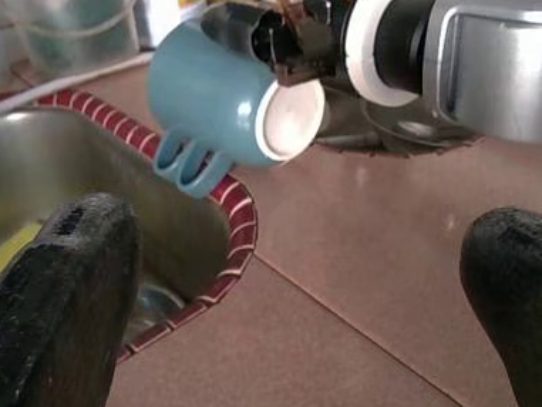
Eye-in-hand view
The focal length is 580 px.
measured distance the surface at x=453, y=178 to the blue mug at x=221, y=100 (m) = 0.143
measured distance the surface at x=56, y=94 to the surface at x=209, y=12 (m) = 0.220
measured distance the surface at x=481, y=178 to the surface at x=535, y=238 (m) = 0.264
measured distance the surface at x=357, y=26 to the surface at x=440, y=165 (m) = 0.122
